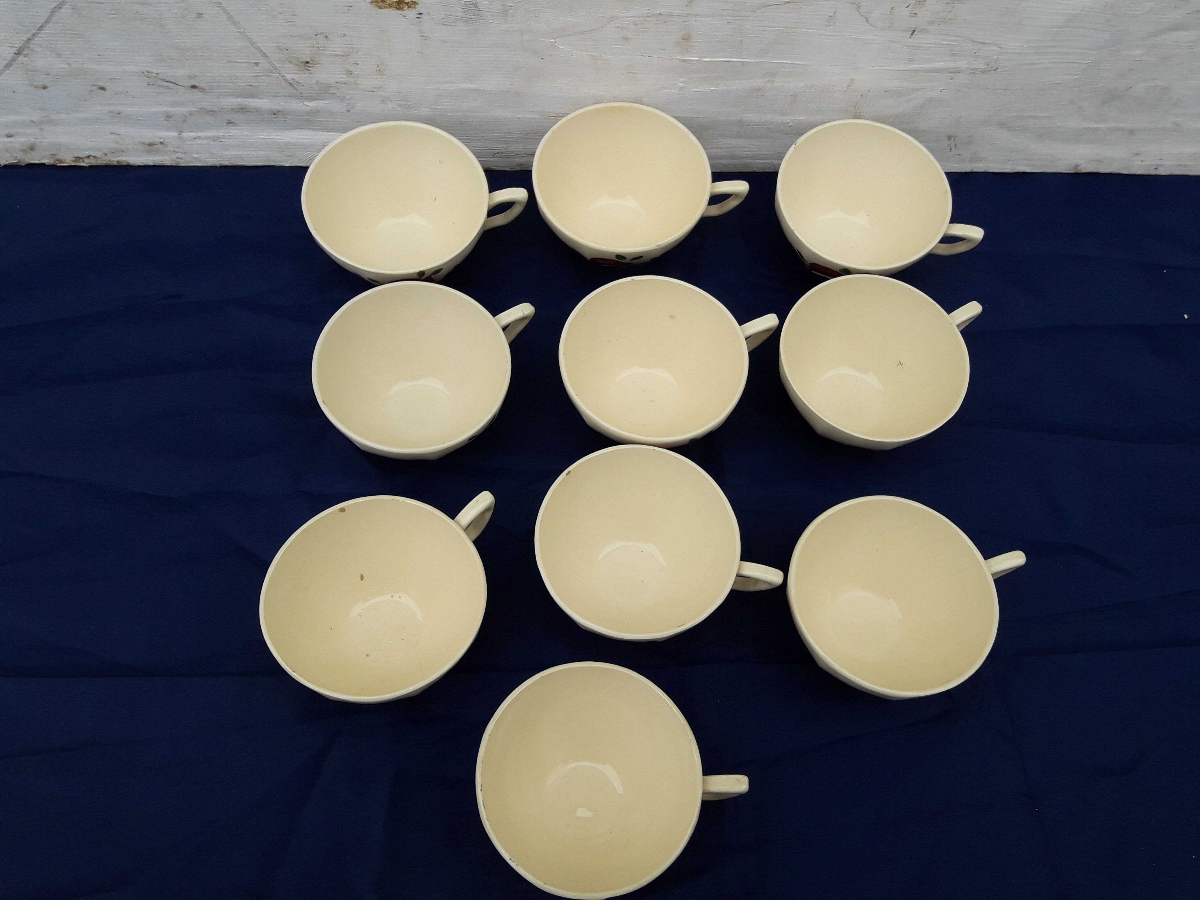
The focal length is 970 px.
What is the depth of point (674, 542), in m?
0.469
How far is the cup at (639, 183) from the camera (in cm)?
57.0
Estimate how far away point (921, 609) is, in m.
0.466
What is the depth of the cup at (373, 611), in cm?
47.3
